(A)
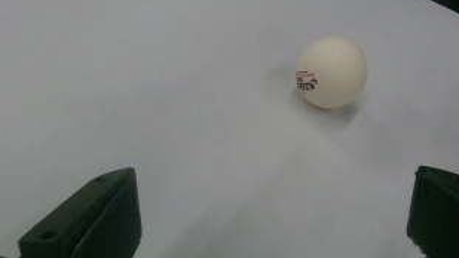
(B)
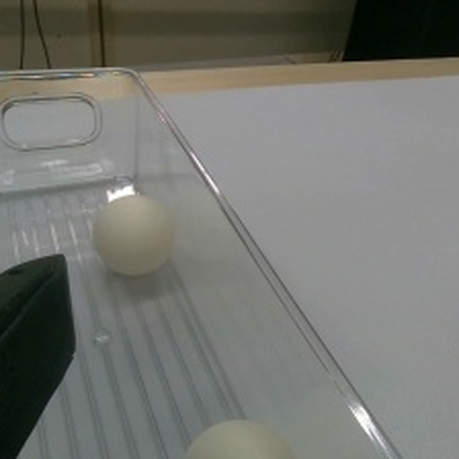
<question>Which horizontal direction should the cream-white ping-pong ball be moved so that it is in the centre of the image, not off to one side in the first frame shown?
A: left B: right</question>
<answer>A</answer>
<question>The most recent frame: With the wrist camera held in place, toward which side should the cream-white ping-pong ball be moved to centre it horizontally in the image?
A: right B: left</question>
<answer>A</answer>
